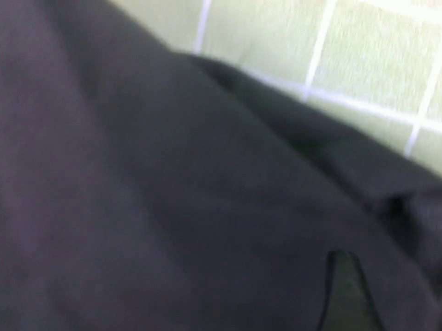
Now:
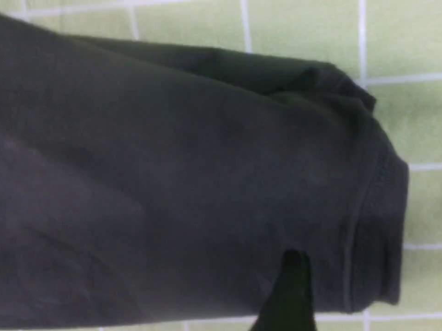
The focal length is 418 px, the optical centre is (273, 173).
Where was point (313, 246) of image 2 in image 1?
out of view
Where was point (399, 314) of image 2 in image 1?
out of view
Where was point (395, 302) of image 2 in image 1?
out of view
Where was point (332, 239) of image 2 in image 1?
out of view
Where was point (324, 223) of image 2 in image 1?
out of view
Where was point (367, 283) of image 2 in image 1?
out of view
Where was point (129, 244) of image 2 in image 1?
out of view
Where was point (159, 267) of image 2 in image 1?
out of view
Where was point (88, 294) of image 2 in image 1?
out of view
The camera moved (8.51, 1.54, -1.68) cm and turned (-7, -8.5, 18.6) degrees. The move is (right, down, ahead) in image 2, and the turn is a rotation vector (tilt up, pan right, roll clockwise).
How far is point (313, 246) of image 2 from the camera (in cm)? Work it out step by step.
Match in image 1: out of view, so can't triangulate
Estimated depth: about 18.1 cm
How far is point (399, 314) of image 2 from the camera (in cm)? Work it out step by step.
Match in image 1: out of view, so can't triangulate
Estimated depth: about 20.3 cm
